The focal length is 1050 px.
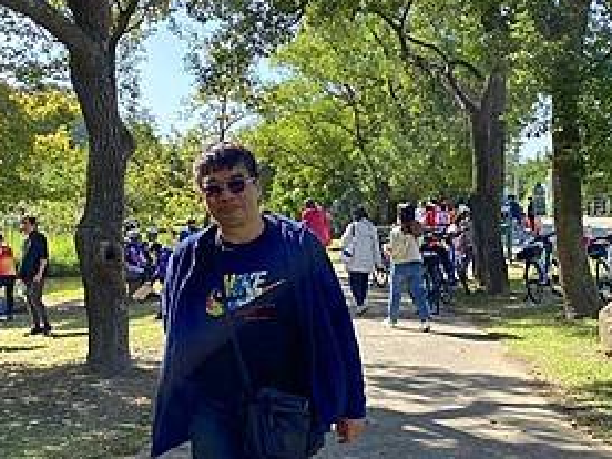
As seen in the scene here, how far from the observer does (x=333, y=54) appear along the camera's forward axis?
123 feet

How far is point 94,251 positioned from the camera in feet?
35.4

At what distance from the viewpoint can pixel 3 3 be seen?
1033cm

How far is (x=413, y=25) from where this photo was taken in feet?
86.6

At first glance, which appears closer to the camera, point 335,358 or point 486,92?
point 335,358

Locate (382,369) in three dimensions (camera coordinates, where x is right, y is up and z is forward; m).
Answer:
(0.80, -1.45, 10.85)

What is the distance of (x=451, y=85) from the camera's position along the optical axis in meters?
22.2

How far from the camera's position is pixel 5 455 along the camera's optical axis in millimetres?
7459

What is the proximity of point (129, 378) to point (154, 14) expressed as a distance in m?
11.3

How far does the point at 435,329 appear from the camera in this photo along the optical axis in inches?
555

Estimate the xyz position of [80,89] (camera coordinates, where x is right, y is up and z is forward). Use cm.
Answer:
(-232, 144, 1109)

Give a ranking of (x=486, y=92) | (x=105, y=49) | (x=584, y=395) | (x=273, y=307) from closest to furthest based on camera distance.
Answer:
1. (x=273, y=307)
2. (x=584, y=395)
3. (x=105, y=49)
4. (x=486, y=92)

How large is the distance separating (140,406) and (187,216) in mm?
34266

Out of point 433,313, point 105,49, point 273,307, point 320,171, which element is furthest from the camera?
point 320,171

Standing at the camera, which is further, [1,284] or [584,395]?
[1,284]

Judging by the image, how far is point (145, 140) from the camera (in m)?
44.0

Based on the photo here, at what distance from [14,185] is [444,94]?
14.7 metres

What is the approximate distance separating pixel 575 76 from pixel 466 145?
2583 cm

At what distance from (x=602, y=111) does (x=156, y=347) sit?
6.28 meters

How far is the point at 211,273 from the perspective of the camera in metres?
3.64

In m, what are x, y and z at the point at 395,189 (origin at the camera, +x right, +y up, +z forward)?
(3.82, 1.69, 44.34)

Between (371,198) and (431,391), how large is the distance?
3919 cm

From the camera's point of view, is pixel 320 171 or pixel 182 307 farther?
pixel 320 171
